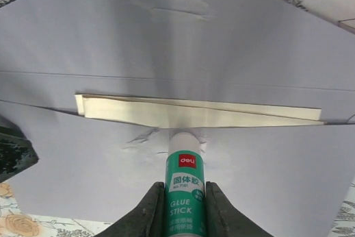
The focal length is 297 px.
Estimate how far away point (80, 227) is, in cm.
22.6
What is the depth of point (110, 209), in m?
0.21
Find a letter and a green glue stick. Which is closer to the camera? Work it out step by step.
Letter: pixel (195, 111), depth ≈ 15.7 cm
Green glue stick: pixel (185, 190), depth ≈ 13.0 cm
Comparison: 13.0 < 15.7
Closer to the camera: green glue stick
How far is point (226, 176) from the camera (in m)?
0.18
